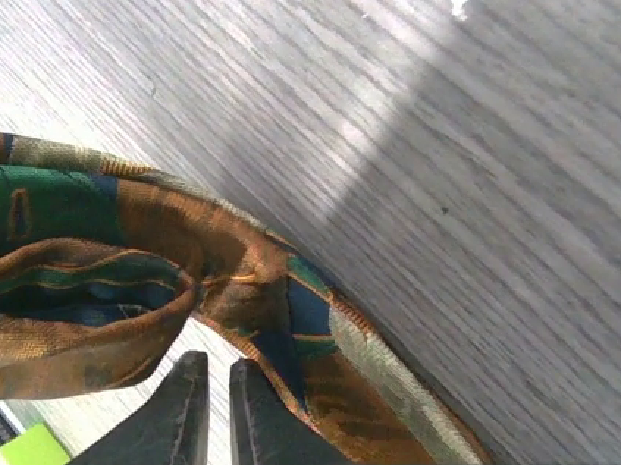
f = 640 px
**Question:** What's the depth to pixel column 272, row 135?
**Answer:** 4.8 inches

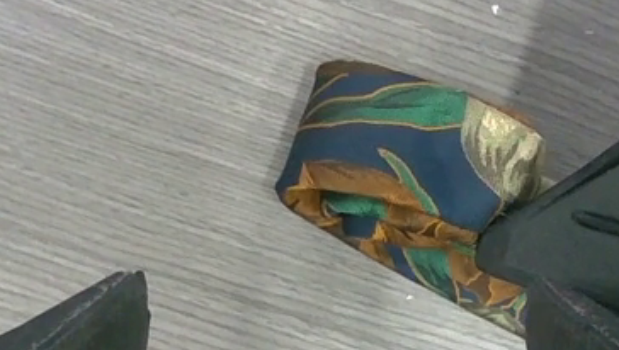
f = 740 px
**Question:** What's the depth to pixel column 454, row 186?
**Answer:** 8.1 inches

